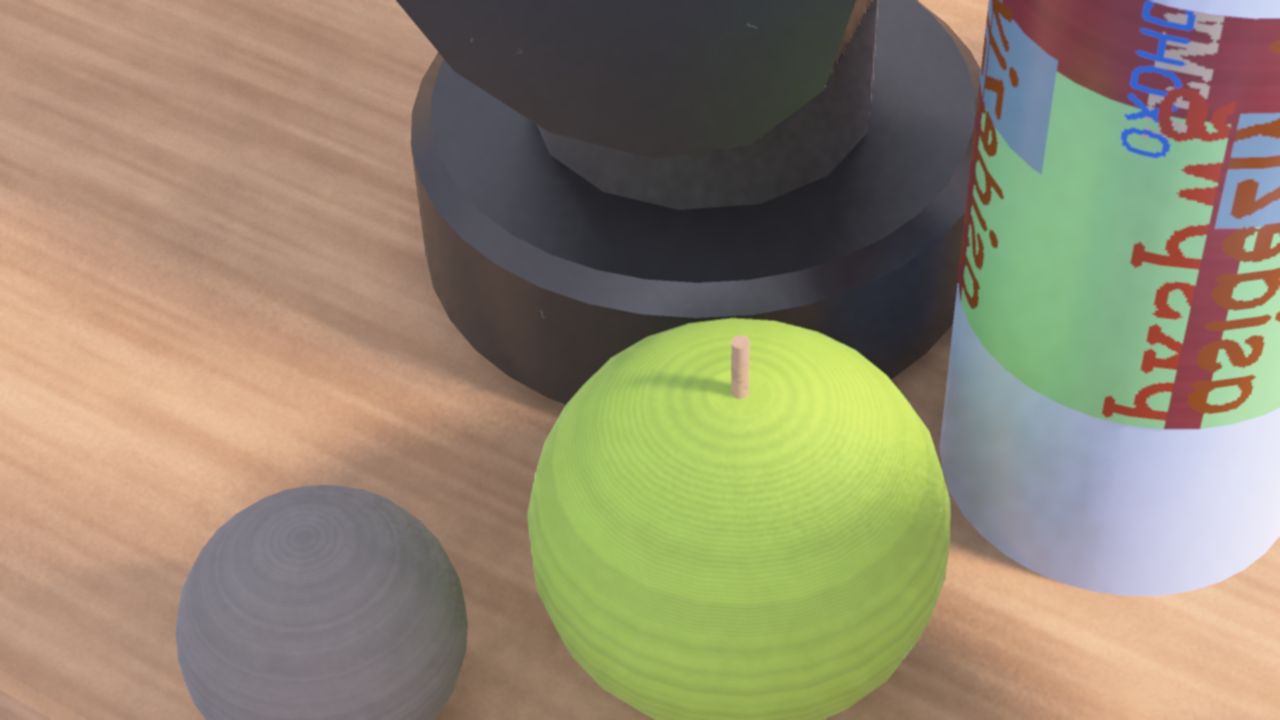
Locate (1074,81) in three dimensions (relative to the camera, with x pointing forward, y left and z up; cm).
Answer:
(28.2, -5.7, 3.7)

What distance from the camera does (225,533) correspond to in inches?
12.22

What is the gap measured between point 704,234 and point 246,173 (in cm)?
11.2

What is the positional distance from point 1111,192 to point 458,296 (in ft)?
0.430

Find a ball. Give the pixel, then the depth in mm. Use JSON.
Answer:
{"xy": [322, 612], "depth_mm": 298}

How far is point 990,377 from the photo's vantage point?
332 mm

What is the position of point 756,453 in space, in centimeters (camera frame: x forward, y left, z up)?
(29.4, -1.6, -1.3)

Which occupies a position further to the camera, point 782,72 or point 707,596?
point 782,72

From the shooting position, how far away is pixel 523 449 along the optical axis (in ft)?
1.218

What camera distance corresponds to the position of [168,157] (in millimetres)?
428

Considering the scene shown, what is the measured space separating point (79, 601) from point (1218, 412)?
0.183m

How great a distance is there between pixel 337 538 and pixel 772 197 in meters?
0.102

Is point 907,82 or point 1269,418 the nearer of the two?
point 1269,418

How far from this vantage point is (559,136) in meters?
0.366

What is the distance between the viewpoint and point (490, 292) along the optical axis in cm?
36.6

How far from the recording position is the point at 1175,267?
294 mm

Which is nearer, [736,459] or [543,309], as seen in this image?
[736,459]

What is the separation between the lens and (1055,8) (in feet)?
0.911
